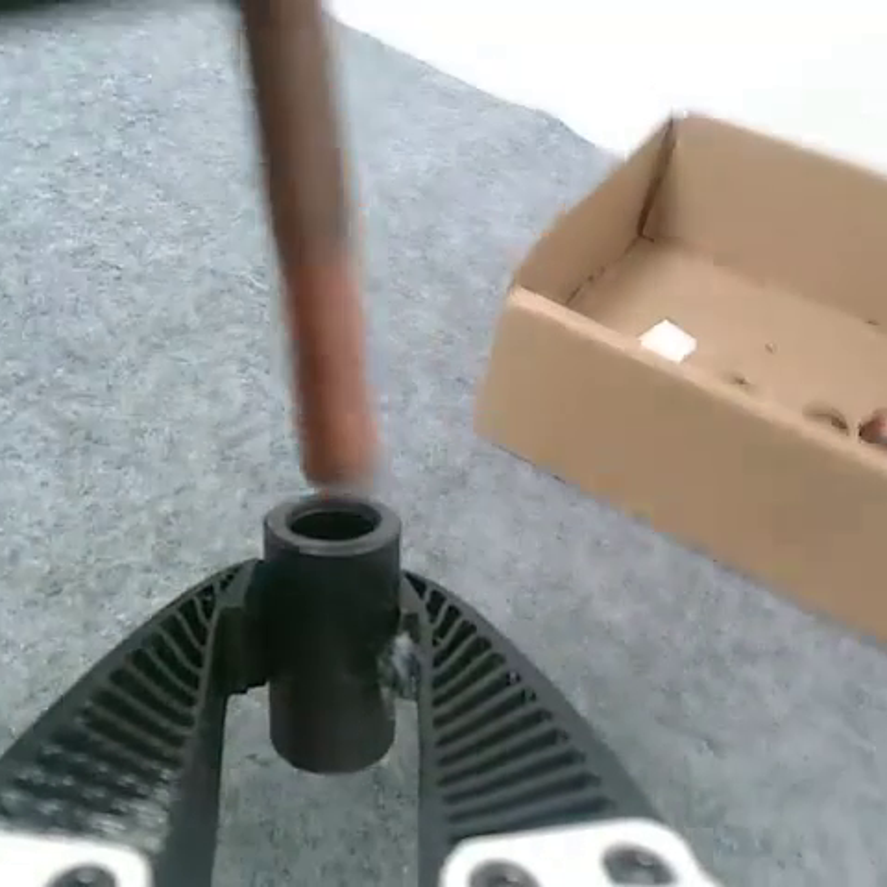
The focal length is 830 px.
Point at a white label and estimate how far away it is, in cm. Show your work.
Location: (673, 337)
Endpoints: (651, 329), (686, 355)
Span in the image = √((686 - 651)² + (355 - 329)²) = 44 px
True span ≈ 2.0 cm
Depth = focal length · true span / span in the image = 830 · 2.0 / 44 = 37.7 cm
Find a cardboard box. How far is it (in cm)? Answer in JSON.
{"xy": [784, 268], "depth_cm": 41.0}
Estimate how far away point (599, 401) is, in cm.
28.7
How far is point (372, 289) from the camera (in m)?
0.387
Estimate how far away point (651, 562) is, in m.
0.298
